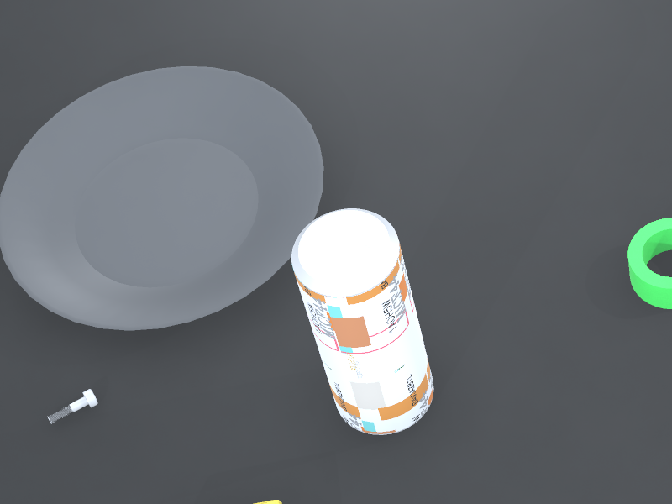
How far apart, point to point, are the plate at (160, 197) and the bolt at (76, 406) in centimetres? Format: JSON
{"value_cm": 14.7}
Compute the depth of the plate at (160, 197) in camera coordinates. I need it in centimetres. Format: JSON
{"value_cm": 120.9}
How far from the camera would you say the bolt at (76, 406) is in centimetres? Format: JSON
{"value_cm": 112.7}
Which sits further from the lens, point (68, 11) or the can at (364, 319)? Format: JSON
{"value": "point (68, 11)"}
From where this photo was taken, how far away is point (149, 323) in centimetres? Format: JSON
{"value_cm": 113.4}
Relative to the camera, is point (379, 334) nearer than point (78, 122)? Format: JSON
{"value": true}
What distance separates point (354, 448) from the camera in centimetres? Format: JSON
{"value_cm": 108.8}
